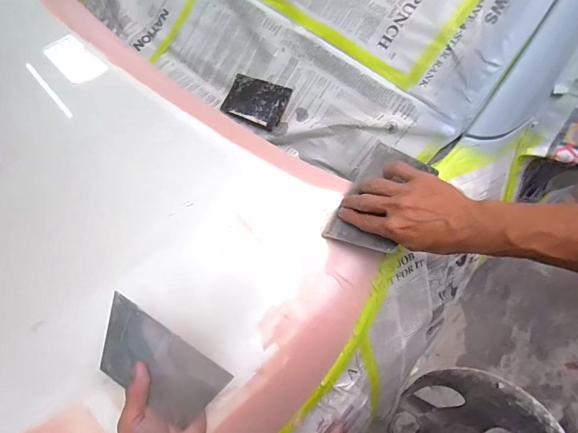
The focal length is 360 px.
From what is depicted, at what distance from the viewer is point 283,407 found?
453 millimetres

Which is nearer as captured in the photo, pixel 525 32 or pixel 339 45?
pixel 525 32

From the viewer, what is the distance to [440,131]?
20.23 inches

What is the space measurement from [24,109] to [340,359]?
0.621m

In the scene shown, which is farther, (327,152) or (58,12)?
(58,12)

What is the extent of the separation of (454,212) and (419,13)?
0.303m

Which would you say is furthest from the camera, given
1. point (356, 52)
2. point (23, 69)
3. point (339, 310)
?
point (23, 69)

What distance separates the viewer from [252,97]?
0.607m

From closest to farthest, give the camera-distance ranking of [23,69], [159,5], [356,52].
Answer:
[356,52], [23,69], [159,5]

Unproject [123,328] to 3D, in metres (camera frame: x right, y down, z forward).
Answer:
(-0.174, 0.118, 0.372)

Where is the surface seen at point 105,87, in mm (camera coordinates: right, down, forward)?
(-304, -213, 586)

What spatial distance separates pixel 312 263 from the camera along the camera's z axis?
47.6 centimetres

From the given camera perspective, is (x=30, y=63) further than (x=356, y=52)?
Yes

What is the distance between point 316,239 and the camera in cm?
48.7

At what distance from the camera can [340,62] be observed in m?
0.553

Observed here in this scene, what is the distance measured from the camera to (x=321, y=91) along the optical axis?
0.573m

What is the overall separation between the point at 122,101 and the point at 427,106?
0.469 meters

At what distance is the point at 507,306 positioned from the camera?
1652 mm

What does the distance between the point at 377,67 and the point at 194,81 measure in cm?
32.4

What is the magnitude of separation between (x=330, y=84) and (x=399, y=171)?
0.723ft

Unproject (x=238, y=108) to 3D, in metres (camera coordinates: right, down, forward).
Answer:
(-0.086, -0.184, 0.610)

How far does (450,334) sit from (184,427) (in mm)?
1566

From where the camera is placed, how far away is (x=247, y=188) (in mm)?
520
